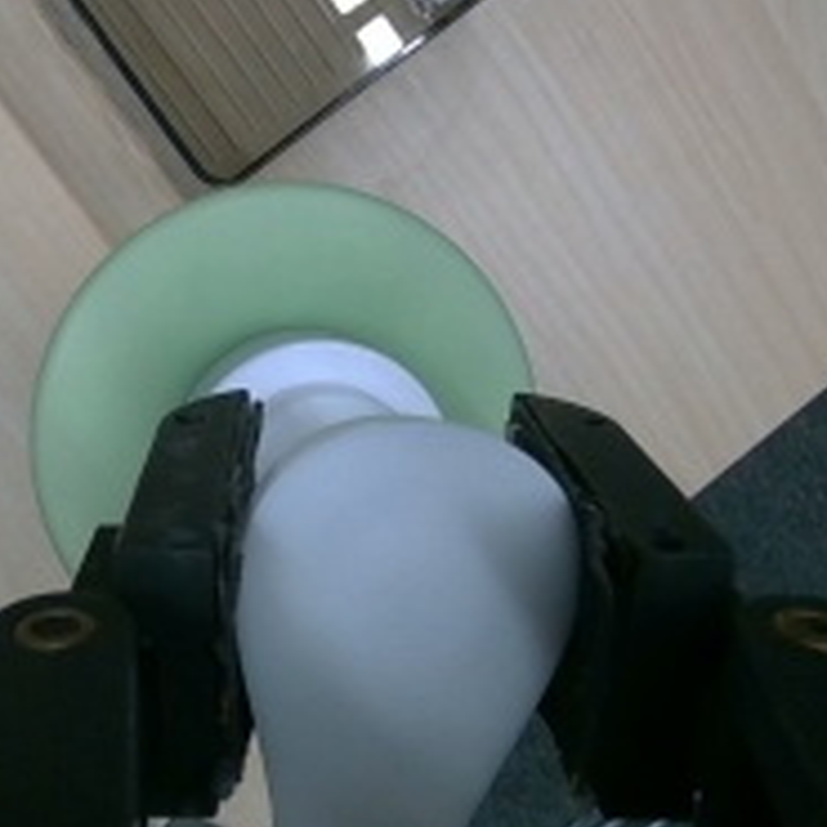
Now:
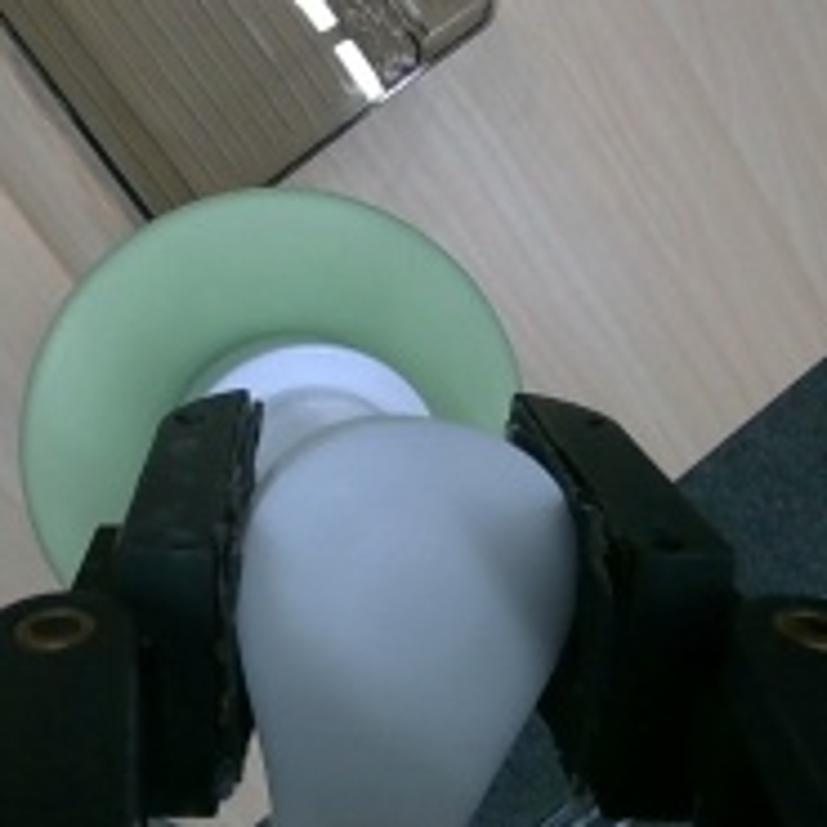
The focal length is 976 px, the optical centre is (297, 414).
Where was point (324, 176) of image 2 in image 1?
[367, 121]
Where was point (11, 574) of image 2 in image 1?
[28, 552]
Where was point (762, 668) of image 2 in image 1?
on the gripper
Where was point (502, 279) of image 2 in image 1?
[560, 236]
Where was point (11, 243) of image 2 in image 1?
[33, 192]
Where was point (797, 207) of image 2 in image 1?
out of view
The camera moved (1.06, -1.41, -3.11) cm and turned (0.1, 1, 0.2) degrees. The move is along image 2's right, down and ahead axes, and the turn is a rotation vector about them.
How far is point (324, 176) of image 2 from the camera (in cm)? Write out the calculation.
Match in image 1: (367, 121)
Lens distortion: small
Corrected for the turn = (367, 121) rotated by (-0.1, -1, -0.2) degrees = (349, 123)
Shift in y = 123 − 176 = -53 px
Pixels from centre = 123 − 414 = -291 px
Depth = (focal length × move down − pixels from centre × move ahead) / shift = (976 × (-1.41) − (-291) × (-3.11)) / (-53) = (-1376.16 − 905.01) / (-53) = -2281.17 / (-53) = 43.0 cm
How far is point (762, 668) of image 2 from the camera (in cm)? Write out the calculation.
Match in image 1: it moves with the camera, so can't triangulate
Depth ≈ 6.6 cm
